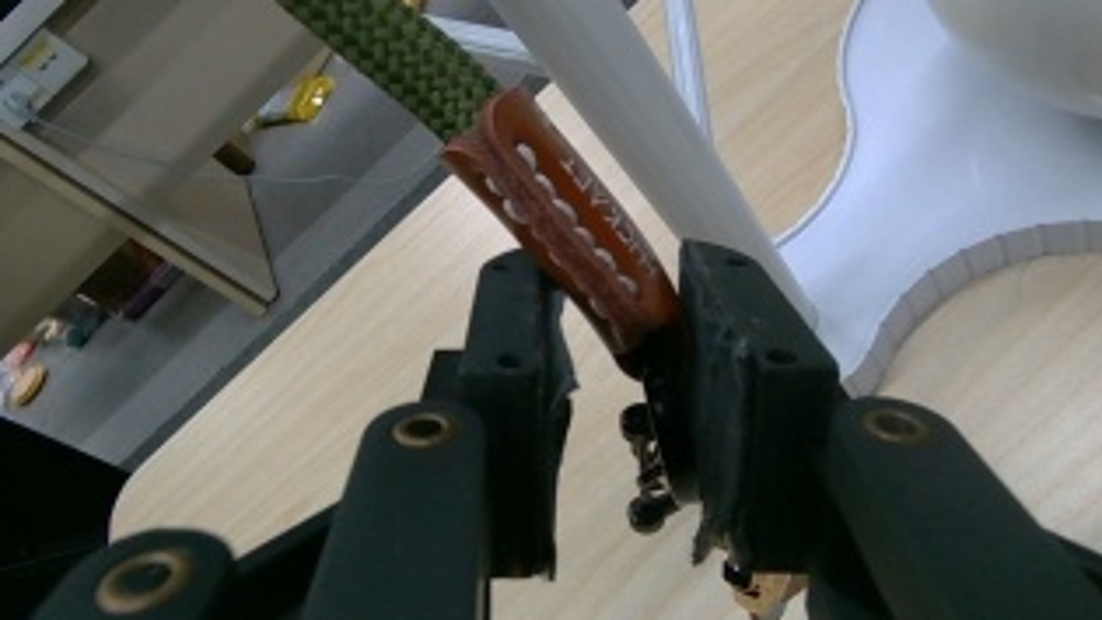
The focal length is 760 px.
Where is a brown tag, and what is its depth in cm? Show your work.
Pixel: (564, 229)
Edge pixels: (480, 120), (660, 325)
Apparent span = √((660 − 480)² + (325 − 120)²) = 273 px
Real span ≈ 3.4 cm
Distance = focal length × real span / apparent span = 760 × 3.4 / 273 = 9.5 cm
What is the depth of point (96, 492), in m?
1.09
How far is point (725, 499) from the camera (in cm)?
8.0
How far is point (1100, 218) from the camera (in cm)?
20.0
